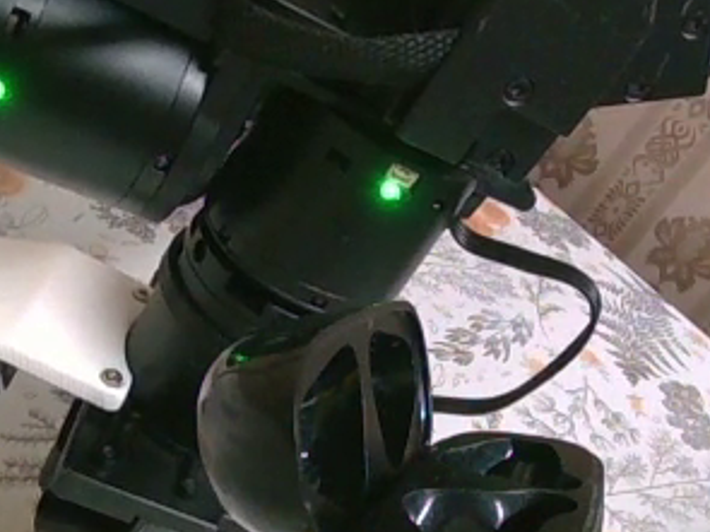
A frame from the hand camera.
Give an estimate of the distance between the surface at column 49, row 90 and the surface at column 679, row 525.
The actual distance between the surface at column 49, row 90 and the surface at column 679, row 525 is close to 44.7 centimeters.
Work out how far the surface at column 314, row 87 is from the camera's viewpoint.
The estimated depth of the surface at column 314, row 87 from the camera is 20.7 centimeters.
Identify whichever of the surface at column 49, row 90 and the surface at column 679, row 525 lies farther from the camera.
Of the pair the surface at column 49, row 90 and the surface at column 679, row 525, the one farther out is the surface at column 679, row 525.
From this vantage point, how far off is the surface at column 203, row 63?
The surface at column 203, row 63 has a depth from the camera of 20.4 centimeters.
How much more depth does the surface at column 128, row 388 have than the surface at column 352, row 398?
Along the optical axis, the surface at column 128, row 388 lies beyond the surface at column 352, row 398 by 17.1 centimeters.
